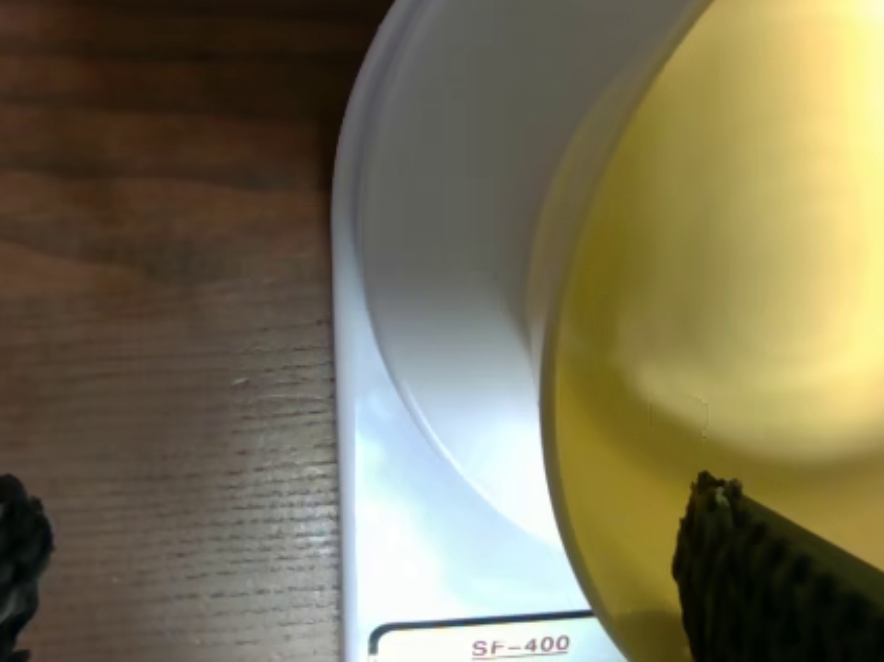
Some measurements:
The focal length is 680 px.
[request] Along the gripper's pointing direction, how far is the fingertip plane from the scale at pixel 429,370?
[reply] 32 mm
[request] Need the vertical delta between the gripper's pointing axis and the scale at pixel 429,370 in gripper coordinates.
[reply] 5 mm up
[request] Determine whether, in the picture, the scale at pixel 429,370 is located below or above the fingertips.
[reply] Above
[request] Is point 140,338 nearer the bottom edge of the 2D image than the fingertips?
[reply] No
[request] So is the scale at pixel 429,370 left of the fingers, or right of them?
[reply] Right
